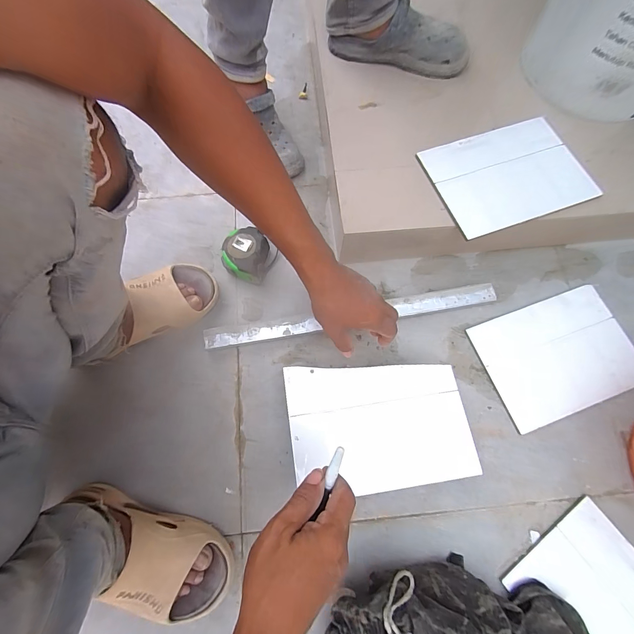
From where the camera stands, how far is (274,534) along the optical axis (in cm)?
24.8

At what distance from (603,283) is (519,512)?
42.1 cm

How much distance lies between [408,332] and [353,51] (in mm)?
533

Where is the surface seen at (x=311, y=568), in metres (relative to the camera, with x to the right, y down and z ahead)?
(-0.004, 0.186, 0.231)

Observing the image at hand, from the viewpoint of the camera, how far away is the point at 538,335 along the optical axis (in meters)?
0.53

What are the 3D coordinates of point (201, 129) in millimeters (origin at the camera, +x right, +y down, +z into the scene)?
(-91, -148, 247)

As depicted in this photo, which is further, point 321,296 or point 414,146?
point 414,146

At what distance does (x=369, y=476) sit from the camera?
0.42 m

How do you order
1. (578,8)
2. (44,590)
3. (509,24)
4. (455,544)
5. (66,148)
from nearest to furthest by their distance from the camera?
(66,148) < (44,590) < (455,544) < (578,8) < (509,24)

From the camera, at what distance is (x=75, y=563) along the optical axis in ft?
1.06

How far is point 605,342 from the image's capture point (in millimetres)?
524

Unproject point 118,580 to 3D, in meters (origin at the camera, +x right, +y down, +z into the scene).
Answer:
(-0.237, 0.315, 0.374)

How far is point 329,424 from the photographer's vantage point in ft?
1.46

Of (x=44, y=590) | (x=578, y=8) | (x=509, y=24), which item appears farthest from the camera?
(x=509, y=24)

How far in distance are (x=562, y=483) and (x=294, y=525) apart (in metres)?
0.45

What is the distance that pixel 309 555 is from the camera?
0.24 meters

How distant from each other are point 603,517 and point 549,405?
0.527 feet

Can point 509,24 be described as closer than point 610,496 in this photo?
No

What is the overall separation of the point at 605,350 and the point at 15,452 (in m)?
0.81

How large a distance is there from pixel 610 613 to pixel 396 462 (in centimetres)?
33.1

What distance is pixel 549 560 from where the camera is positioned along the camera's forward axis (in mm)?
429

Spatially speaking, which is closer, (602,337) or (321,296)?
(321,296)

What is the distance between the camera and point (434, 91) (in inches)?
22.66
